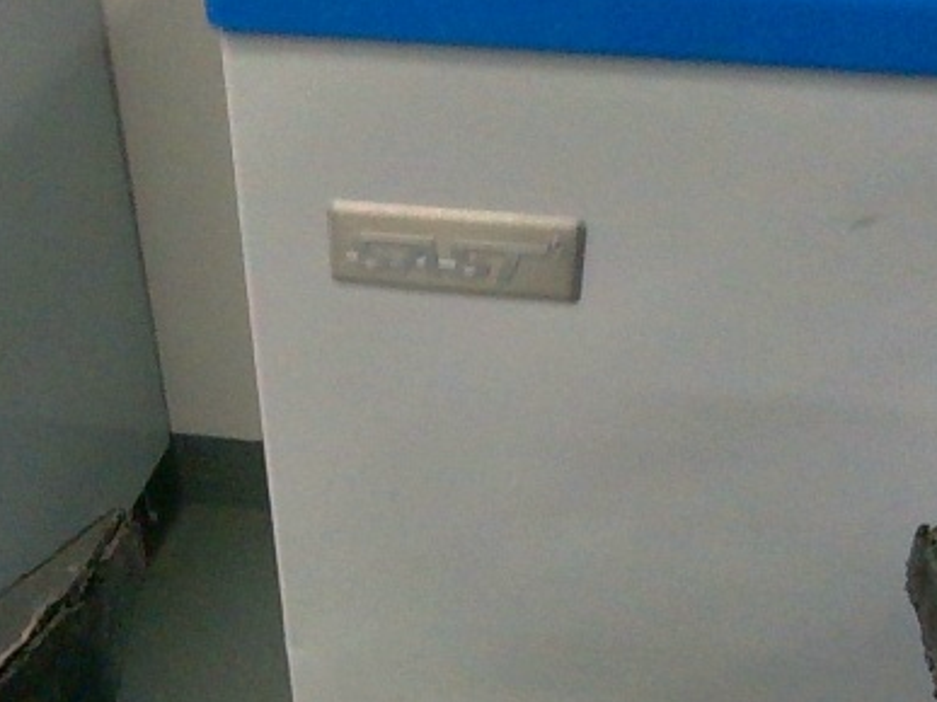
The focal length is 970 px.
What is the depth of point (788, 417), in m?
0.285
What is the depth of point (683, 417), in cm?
29.2
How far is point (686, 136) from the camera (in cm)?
24.9
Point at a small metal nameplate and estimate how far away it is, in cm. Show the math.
Position in the image: (456, 250)
Endpoints: (330, 240), (581, 262)
Size in the image = √((581 - 330)² + (262 - 240)²) = 252 px
True size ≈ 7.3 cm
Distance = focal length × true size / size in the image = 970 × 7.3 / 252 = 28.1 cm
